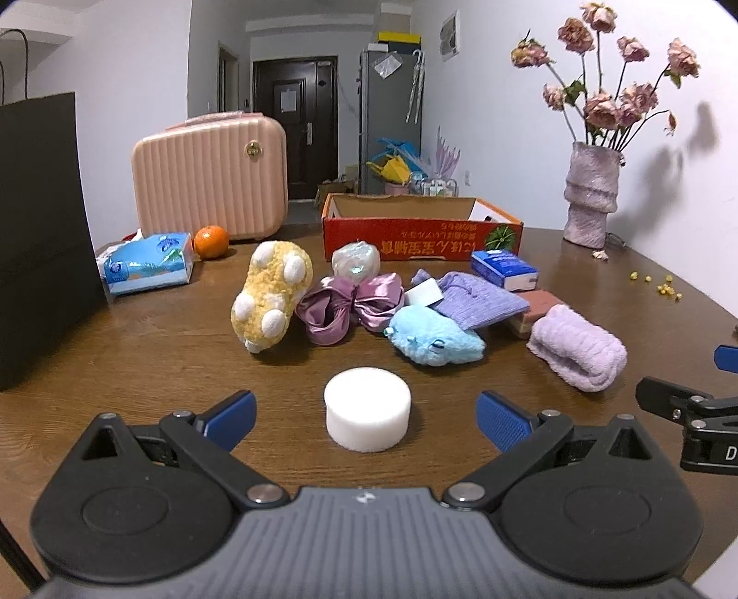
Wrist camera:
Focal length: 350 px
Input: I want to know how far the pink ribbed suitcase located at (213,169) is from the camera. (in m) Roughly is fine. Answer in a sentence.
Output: From the viewpoint of this photo, the pink ribbed suitcase located at (213,169) is 0.54 meters away.
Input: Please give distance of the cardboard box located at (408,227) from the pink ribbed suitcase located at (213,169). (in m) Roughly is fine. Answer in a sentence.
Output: The distance of the cardboard box located at (408,227) from the pink ribbed suitcase located at (213,169) is about 0.36 meters.
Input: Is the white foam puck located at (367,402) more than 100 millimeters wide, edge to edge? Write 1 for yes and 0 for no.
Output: 0
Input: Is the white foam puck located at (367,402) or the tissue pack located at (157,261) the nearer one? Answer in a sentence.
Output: Looking at the white foam puck located at (367,402) and the tissue pack located at (157,261), the camera sits closer to the white foam puck.
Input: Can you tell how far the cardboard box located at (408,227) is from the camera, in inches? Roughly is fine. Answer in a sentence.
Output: The cardboard box located at (408,227) is at a depth of 20 inches.
